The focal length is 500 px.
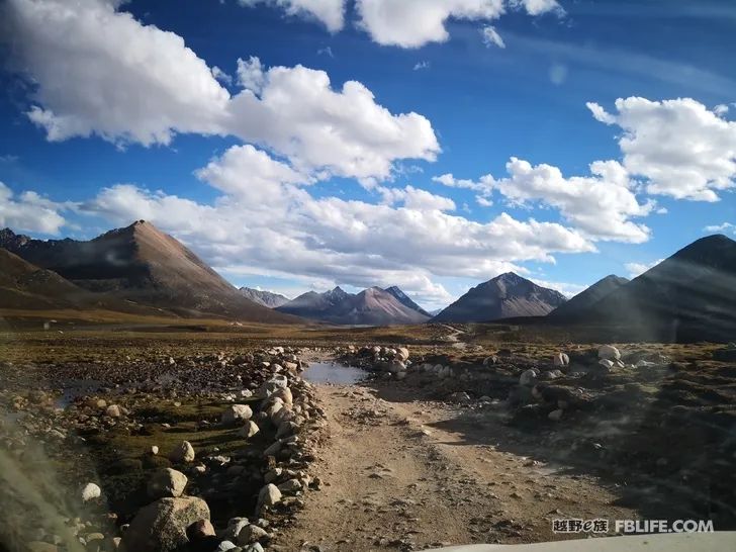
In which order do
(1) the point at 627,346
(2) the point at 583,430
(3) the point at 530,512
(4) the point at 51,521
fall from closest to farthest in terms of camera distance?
(4) the point at 51,521, (3) the point at 530,512, (2) the point at 583,430, (1) the point at 627,346

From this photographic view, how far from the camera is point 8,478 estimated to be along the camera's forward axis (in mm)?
9508

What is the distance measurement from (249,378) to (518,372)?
57.7 ft

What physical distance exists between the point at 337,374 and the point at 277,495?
99.9 feet

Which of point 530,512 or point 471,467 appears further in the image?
point 471,467

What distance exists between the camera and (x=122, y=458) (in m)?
15.7

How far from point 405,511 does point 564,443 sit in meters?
7.73

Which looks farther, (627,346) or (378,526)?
(627,346)

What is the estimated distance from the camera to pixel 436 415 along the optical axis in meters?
22.5

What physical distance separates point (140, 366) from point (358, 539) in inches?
1496

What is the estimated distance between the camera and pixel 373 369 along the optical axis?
4469 cm

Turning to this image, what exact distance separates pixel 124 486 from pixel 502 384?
21.4 metres

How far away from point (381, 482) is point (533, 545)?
5049mm

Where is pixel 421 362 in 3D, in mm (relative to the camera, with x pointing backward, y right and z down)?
(-44312, 4720, 7687)

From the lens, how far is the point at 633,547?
817 centimetres

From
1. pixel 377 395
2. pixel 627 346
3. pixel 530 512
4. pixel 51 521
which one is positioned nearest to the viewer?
pixel 51 521

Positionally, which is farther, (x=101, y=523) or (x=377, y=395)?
(x=377, y=395)

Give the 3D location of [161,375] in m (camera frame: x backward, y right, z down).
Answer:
(-36.72, -15.24, 7.34)

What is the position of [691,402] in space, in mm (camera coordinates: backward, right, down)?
(-17797, 11537, 4532)

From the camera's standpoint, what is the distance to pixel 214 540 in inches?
389

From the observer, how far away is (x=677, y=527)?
10.3 m

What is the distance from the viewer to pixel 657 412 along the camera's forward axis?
1706 cm

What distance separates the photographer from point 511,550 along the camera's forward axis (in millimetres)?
8516
